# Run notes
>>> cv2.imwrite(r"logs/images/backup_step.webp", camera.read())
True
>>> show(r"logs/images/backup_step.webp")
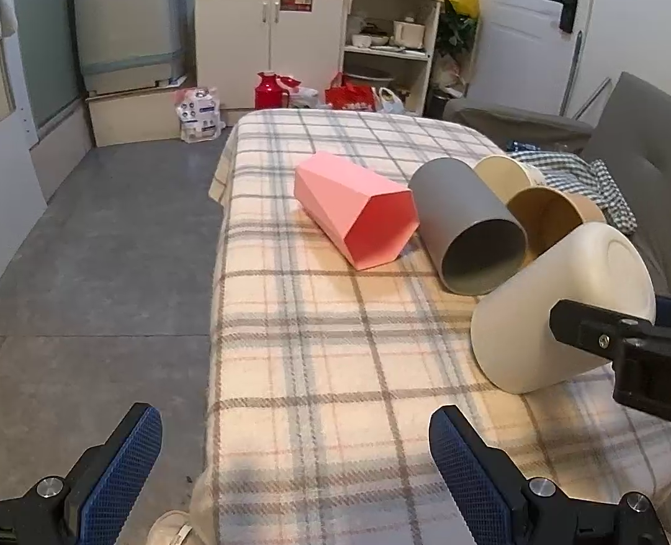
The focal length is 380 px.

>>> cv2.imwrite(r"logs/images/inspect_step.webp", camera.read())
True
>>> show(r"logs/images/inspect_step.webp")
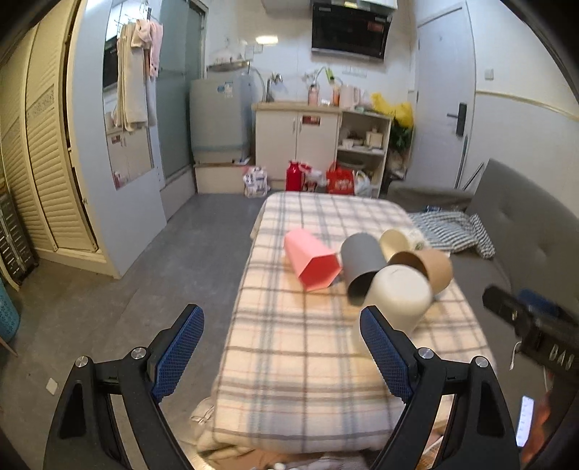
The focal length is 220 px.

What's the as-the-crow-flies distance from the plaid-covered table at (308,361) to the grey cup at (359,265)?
5.4 in
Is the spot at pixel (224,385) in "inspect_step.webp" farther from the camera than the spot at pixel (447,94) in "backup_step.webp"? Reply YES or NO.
NO
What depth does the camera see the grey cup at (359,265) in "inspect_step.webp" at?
11.0 in
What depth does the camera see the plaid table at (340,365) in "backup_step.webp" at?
8.5 in
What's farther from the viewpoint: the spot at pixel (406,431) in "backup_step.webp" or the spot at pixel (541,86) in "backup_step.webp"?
The spot at pixel (541,86) in "backup_step.webp"
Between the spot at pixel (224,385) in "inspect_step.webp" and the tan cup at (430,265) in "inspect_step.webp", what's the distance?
11.5 in
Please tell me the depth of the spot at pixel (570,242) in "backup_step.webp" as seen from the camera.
6.3 in
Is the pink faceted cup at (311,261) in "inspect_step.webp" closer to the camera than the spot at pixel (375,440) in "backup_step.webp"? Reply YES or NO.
NO
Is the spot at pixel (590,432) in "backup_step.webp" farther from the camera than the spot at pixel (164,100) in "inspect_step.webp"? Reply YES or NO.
NO
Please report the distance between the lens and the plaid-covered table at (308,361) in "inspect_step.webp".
9.1 in
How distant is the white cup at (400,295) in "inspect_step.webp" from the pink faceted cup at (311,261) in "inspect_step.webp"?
5.2 in
